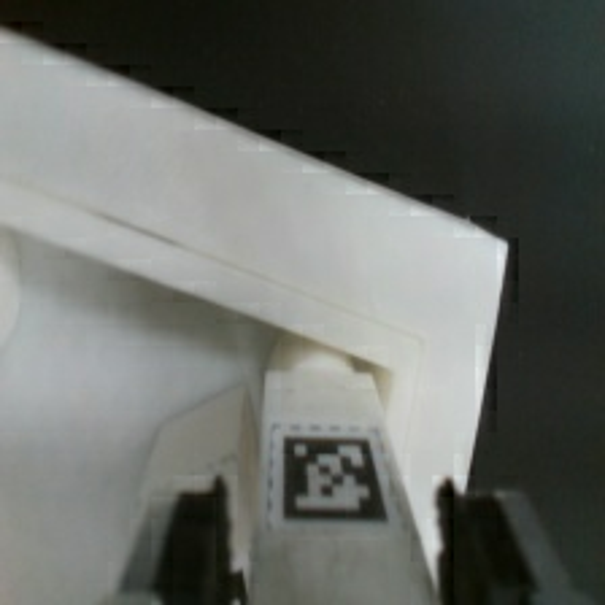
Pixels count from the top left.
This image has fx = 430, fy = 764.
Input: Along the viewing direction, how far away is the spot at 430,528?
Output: About 5.1 inches
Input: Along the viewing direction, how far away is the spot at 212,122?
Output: About 4.4 inches
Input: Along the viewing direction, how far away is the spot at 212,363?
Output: About 5.7 inches
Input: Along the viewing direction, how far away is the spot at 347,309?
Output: About 4.7 inches
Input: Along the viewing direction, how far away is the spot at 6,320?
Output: About 5.5 inches
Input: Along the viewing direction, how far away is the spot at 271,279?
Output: About 4.6 inches
